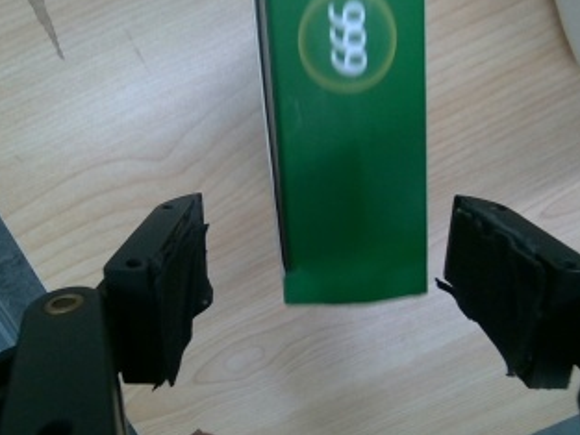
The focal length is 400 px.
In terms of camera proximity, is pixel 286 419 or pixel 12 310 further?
pixel 12 310

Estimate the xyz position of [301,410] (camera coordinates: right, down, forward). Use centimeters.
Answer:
(0.6, 11.2, 23.3)

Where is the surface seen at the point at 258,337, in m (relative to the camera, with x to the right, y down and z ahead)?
(-0.018, 0.067, 0.224)

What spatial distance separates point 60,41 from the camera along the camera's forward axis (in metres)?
0.19

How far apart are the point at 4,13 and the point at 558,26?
27.4 centimetres

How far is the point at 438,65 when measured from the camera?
0.20 meters

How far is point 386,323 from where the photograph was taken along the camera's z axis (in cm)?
22.6

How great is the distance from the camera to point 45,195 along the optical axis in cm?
20.6

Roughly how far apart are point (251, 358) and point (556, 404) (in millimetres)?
185

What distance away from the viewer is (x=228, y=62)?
19.8 centimetres

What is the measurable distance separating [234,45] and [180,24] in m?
0.03

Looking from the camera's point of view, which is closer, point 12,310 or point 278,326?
point 278,326

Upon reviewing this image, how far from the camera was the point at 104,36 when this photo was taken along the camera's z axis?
194 mm

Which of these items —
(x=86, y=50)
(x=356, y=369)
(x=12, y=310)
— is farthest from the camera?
(x=12, y=310)

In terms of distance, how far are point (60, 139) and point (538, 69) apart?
0.810ft

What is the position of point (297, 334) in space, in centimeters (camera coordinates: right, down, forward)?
(0.4, 6.5, 22.5)

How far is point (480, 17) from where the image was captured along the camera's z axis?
0.654 feet

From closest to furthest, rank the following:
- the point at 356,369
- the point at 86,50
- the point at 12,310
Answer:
the point at 86,50
the point at 356,369
the point at 12,310

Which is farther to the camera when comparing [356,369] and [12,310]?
[12,310]

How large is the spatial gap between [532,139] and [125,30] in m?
0.21

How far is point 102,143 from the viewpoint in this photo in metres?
0.20

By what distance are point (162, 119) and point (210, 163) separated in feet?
0.11

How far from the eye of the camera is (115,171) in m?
0.20
